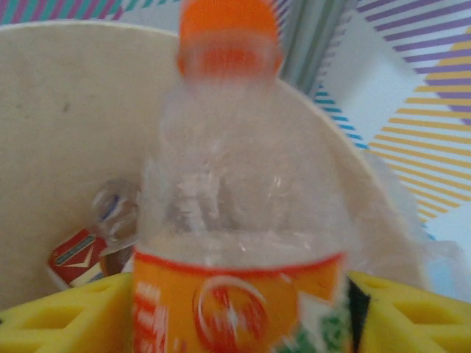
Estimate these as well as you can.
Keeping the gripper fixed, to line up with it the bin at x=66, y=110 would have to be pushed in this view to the right.
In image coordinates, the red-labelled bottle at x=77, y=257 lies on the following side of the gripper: left.
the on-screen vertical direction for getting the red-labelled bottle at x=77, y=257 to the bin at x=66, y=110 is up
